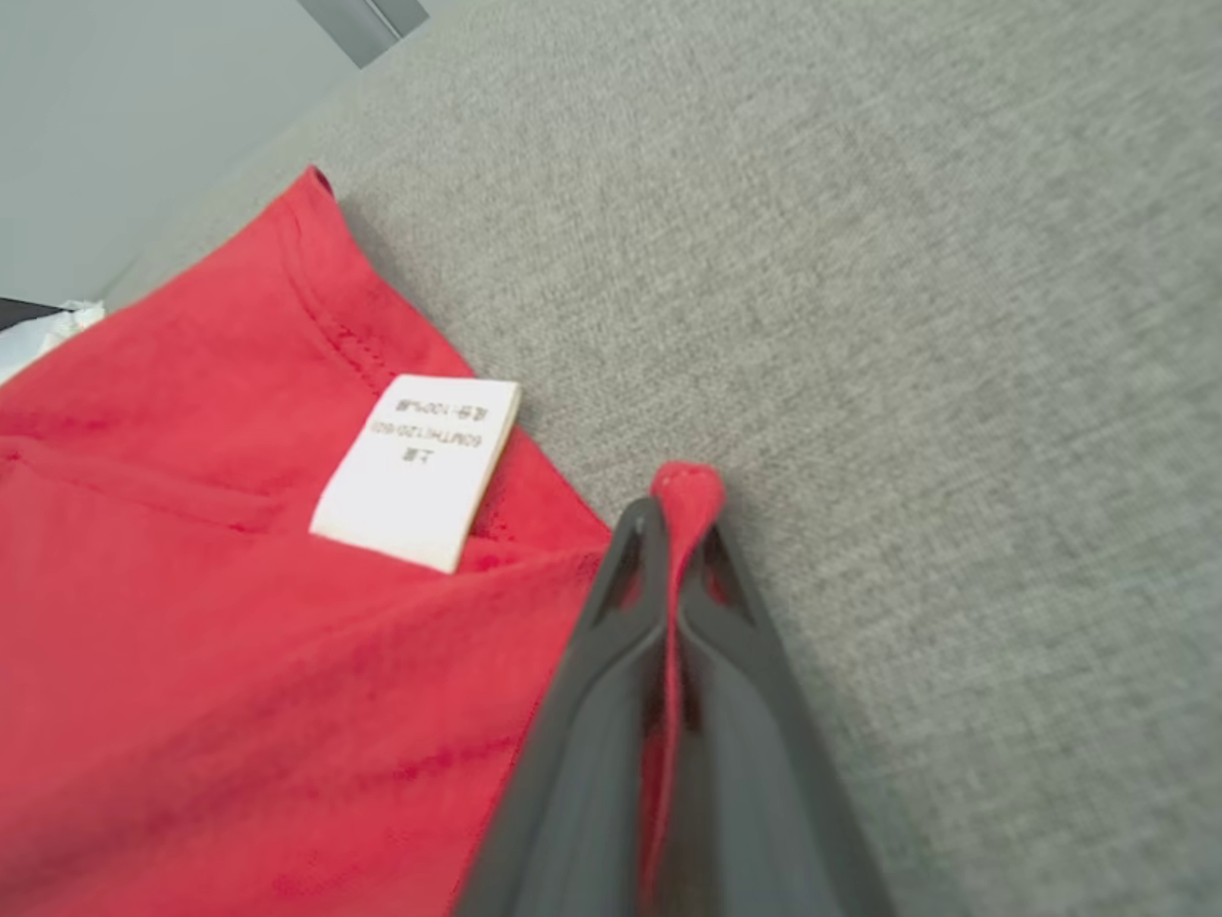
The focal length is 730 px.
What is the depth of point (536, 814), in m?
0.060
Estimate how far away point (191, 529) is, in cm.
13.2
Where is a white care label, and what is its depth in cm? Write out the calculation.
Position in the image: (403, 493)
Endpoints: (380, 551), (449, 378)
Apparent span = √((449 - 380)² + (551 - 378)²) = 186 px
Actual span ≈ 3.2 cm
Depth = focal length · actual span / apparent span = 730 · 3.2 / 186 = 12.6 cm
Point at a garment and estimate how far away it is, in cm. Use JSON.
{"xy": [213, 723], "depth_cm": 10.3}
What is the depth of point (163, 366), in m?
0.160
